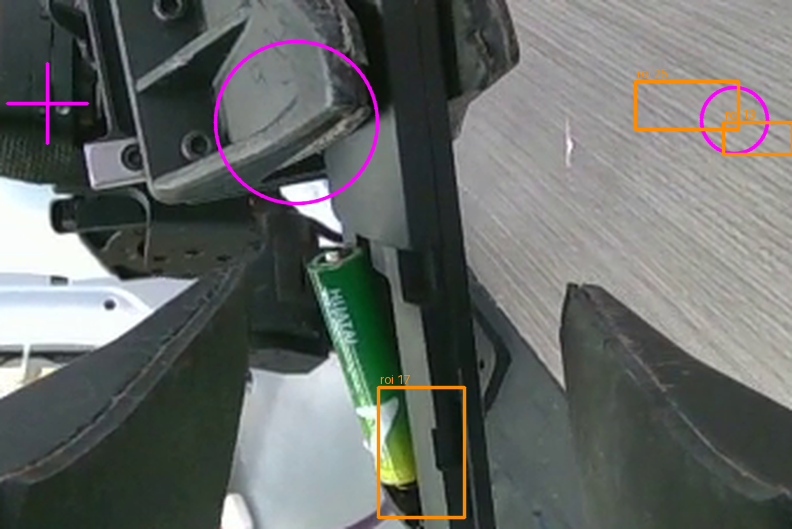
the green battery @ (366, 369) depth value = 15.7 centimeters.
